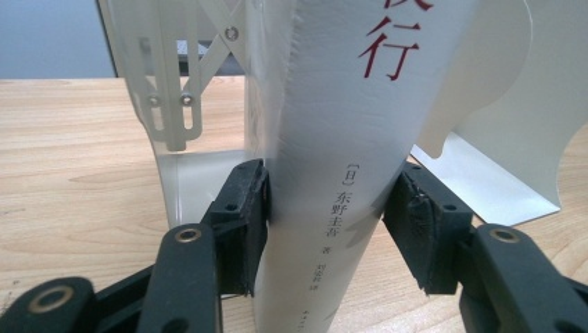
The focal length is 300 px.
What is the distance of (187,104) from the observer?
0.765ft

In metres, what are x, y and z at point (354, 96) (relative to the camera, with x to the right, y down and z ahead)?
(0.013, -0.015, 0.064)

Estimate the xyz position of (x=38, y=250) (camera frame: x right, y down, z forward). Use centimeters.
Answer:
(-14.7, 4.8, 17.2)

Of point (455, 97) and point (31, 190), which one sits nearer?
point (31, 190)

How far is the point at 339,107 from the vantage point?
0.065 metres

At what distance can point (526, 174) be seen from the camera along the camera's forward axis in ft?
0.926

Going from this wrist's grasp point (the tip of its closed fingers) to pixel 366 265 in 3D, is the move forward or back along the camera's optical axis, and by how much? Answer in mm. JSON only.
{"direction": "forward", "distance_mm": 81}

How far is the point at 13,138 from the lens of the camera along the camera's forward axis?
0.800ft

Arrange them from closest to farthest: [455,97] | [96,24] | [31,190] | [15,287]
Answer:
[15,287] < [31,190] < [455,97] < [96,24]

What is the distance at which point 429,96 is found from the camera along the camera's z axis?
6.9cm

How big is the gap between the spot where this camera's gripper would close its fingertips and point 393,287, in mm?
110

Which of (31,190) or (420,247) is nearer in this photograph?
(420,247)

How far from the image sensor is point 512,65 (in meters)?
0.207

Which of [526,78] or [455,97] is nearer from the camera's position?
[455,97]

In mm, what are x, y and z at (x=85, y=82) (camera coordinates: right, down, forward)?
(-232, -93, 331)

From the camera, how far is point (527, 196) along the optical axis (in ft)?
0.889

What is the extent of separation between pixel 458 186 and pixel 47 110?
15.22 inches

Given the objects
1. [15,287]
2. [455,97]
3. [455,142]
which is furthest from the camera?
[455,142]

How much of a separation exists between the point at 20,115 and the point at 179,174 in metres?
0.169

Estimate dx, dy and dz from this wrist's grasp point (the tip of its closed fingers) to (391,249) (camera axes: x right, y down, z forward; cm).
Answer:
(5.8, 4.9, 9.3)

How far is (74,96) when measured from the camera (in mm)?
306

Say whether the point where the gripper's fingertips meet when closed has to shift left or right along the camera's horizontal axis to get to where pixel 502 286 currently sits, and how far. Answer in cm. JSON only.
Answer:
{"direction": "right", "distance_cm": 2.8}

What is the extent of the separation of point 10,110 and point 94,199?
0.512 feet

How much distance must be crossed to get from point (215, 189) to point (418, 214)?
0.171m

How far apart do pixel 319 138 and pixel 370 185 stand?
0.071 ft

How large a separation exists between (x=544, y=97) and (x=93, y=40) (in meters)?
1.365

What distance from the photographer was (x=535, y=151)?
271 mm
